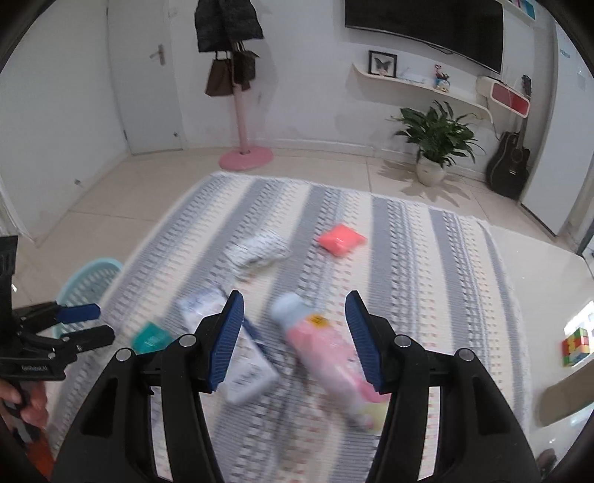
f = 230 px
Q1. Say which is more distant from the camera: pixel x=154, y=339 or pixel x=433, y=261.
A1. pixel x=433, y=261

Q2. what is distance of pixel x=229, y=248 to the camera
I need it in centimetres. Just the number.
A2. 33.8

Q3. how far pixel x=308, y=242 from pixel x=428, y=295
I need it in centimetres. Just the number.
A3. 19.5

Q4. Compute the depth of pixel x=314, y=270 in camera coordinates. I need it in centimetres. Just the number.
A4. 31.1

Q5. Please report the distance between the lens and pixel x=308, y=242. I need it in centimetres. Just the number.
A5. 34.8

